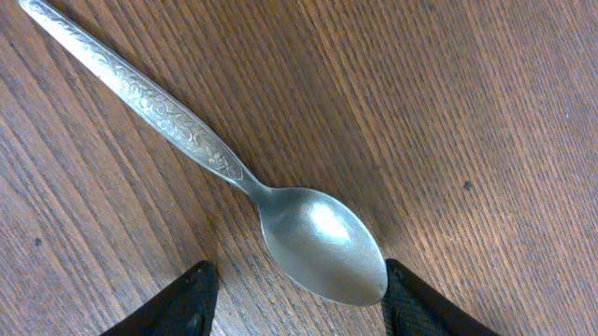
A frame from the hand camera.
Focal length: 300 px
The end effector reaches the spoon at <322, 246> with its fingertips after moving 8 millimeters right, 11 millimeters up and 1 millimeter forward.
